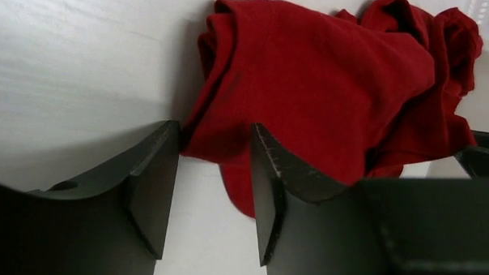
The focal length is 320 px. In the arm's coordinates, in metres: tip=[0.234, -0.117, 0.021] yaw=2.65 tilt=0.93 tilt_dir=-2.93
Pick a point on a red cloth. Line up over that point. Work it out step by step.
Red cloth: pixel (360, 96)
Spot straight below the gripper: (204, 125)
Error right in the image ~ 0.121 m
Error up in the image ~ -0.010 m, ignoring height (the point only appears above the landing spot because of the viewpoint)
Image right, in the arm's axes = (cos(yaw), sin(yaw)) = (cos(2.65), sin(2.65)) = (-0.882, 0.472)
Image up, in the arm's axes = (-sin(yaw), cos(yaw)) = (-0.472, -0.882)
Move = error right * image right + error up * image up = 0.121 * (-0.882, 0.472) + (-0.010) * (-0.472, -0.882) = (-0.102, 0.066) m
Target = tip + move = (0.234, -0.117) + (-0.102, 0.066) = (0.132, -0.051) m
Length of the move = sqrt((-0.102)**2 + 0.066**2) = 0.121 m
Lined up before the move (within 0.02 m)? 0.121 >= 0.02, so no
